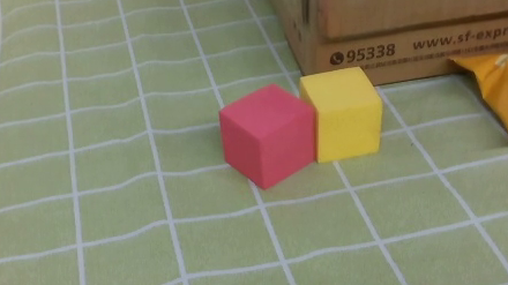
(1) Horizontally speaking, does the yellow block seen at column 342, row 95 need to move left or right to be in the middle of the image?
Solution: left
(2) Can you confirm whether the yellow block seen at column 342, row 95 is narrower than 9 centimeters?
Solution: yes
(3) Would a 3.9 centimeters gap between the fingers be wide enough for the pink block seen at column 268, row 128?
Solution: no
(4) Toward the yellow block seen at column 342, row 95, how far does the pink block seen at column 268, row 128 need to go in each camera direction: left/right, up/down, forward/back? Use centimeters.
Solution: right: 4.2; up: 2.0; forward: 1.7
